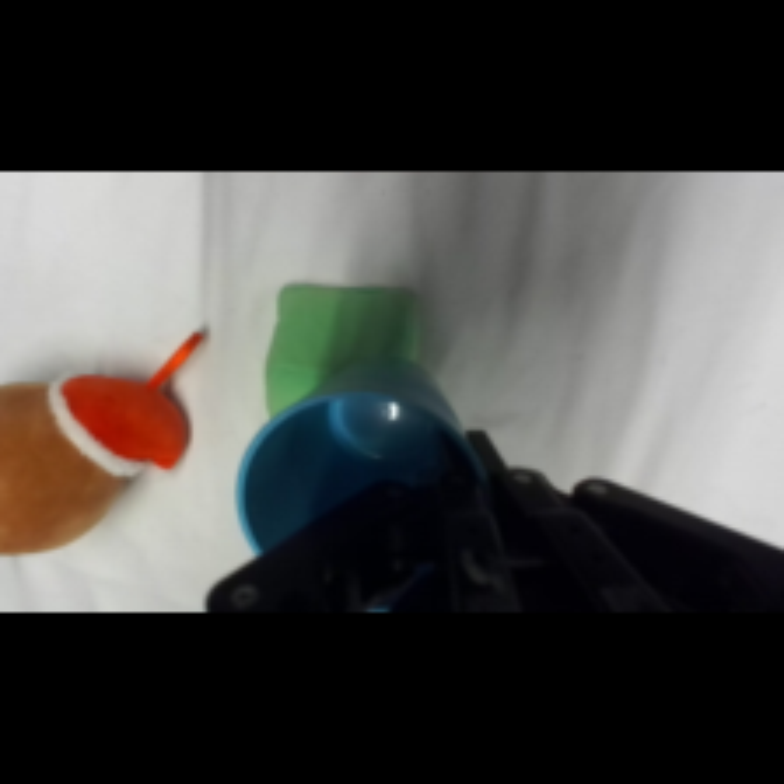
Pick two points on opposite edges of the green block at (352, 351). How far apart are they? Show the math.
Physical span ≈ 8.1 cm
Edges: (271, 351), (418, 351)
Apparent span = 418 - 271 = 147 px
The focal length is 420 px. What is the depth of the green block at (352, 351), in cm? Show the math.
Distance from the camera = focal length · physical span / apparent span = 420 · 8.1 / 147 = 23.1 cm
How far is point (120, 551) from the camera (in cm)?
30.6
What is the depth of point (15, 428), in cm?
21.6
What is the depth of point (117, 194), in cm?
24.7
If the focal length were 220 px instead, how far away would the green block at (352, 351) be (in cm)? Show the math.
Distance from the camera = focal length · physical span / apparent span = 220 · 8.1 / 147 = 12.1 cm
